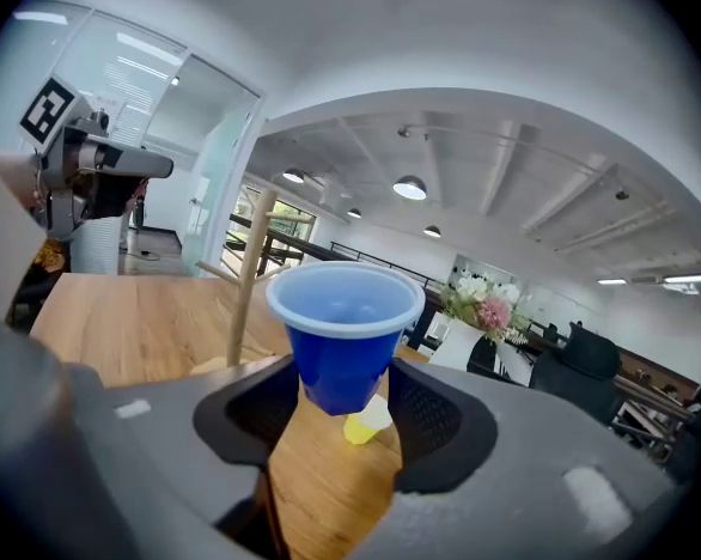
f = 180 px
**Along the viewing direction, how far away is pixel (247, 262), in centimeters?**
Its depth is about 20.3 centimeters.

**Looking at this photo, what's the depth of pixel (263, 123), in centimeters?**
It's about 142.9 centimeters away.

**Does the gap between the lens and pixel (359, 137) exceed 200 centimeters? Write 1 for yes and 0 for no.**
1

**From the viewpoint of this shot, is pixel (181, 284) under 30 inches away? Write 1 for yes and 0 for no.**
1

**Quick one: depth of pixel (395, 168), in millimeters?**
Roughly 4265 millimeters.

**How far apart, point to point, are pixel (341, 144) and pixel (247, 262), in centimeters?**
Around 470.7 centimeters.

